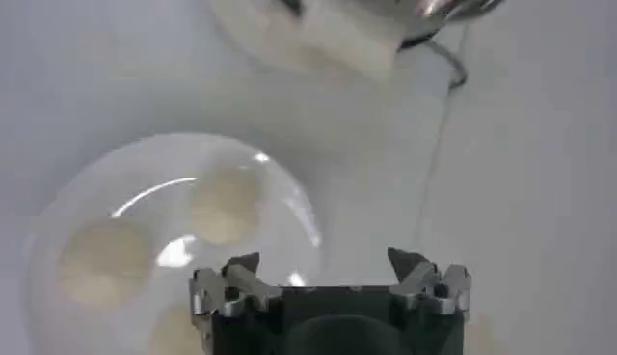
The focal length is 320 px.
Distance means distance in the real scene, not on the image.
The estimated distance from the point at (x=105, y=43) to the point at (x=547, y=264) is eighty-five centimetres.
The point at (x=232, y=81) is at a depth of thirty-eight centimetres.
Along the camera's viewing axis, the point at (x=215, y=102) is thirty-seven centimetres out.
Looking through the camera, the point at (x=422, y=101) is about fifty centimetres away.
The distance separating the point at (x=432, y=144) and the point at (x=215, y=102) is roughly thirty-five centimetres.
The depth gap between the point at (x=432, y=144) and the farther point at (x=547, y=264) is fourteen centimetres.
